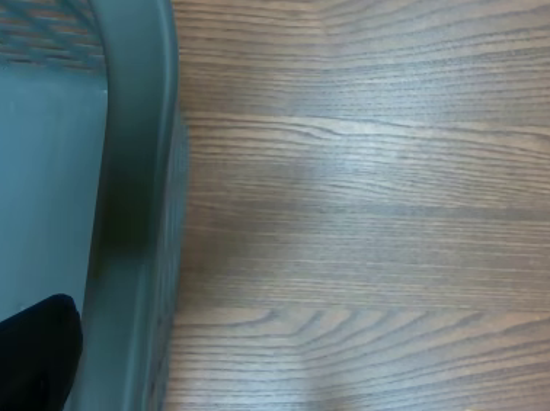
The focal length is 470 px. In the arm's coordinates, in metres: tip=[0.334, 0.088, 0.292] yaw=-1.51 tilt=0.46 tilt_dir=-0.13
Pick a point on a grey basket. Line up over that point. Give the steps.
Grey basket: at (21, 134)
Spot straight below the gripper: (285, 195)
Error right in the image ≈ -0.203 m
Error up in the image ≈ 0.047 m
Image right, in the arm's axes = (cos(yaw), sin(yaw)) = (cos(-1.51), sin(-1.51)) = (0.061, -0.998)
Image up, in the arm's axes = (-sin(yaw), cos(yaw)) = (0.998, 0.061)
Move = error right · image right + error up · image up = -0.203 · (0.061, -0.998) + 0.047 · (0.998, 0.061) = (0.035, 0.205) m
Goal = tip + move = (0.334, 0.088) + (0.035, 0.205) = (0.369, 0.293) m
Distance to move = √(0.035² + 0.205²) = 0.208 m
Lined up to begin with (within 0.02 m)? 0.208 ≥ 0.02, so no
